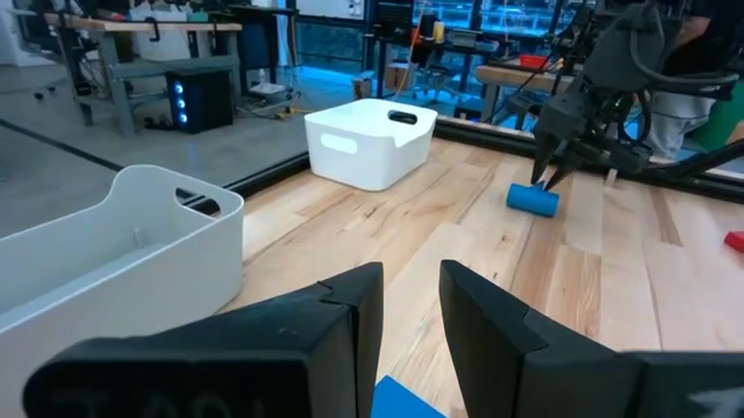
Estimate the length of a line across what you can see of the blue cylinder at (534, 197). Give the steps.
Actual size ~ 6.2 cm
Endpoints: (508, 190), (557, 204)
Size in pixels = sqrt((557 - 508)**2 + (204 - 190)**2) = 51 px
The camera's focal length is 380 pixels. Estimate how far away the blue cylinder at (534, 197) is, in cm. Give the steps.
Distance = focal length * actual size / size in pixels = 380 * 6.2 / 51 = 46.2 cm
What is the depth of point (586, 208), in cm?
51.9
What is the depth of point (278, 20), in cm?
417.7
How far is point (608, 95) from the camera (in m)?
0.416
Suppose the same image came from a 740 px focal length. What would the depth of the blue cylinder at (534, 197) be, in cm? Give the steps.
Distance = focal length * actual size / size in pixels = 740 * 6.2 / 51 = 90.0 cm
